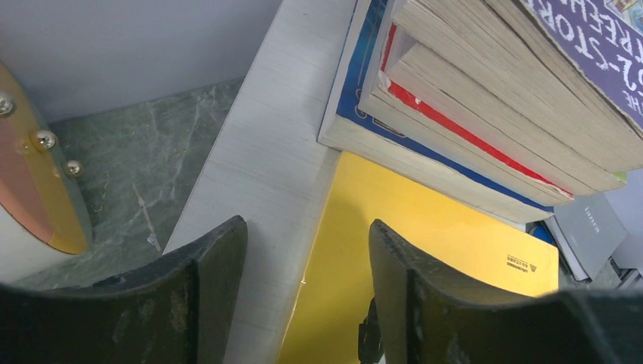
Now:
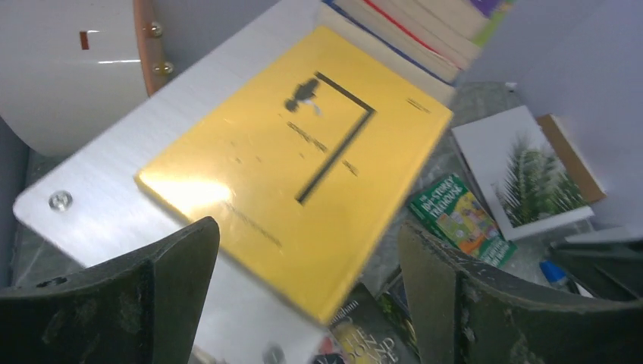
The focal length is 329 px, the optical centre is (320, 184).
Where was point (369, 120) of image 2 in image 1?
hidden
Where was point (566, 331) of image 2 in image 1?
on the gripper
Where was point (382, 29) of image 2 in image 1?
[450, 149]
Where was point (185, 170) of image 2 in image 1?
out of view
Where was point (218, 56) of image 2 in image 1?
hidden
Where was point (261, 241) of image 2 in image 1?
out of view
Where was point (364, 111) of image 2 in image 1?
hidden
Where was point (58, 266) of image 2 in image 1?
out of view
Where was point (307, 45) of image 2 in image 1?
[330, 209]
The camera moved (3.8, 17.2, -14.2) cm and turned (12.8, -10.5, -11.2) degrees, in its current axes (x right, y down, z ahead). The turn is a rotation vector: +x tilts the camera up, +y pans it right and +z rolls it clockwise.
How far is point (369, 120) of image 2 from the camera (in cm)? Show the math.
Match in image 1: hidden, so can't triangulate
Depth ≈ 26.5 cm
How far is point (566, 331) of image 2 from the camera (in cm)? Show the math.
Match in image 1: it moves with the camera, so can't triangulate
Depth ≈ 4.9 cm
